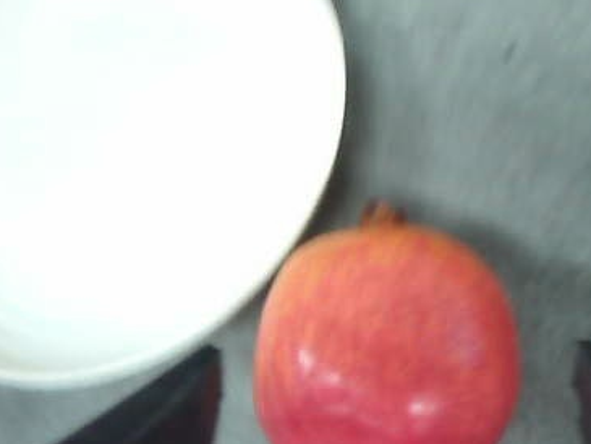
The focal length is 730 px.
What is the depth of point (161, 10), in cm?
32.2
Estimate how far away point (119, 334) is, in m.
0.267
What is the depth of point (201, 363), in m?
0.116
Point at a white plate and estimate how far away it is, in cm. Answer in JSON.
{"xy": [107, 122], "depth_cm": 30.8}
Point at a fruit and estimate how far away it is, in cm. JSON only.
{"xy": [387, 376], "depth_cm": 17.9}
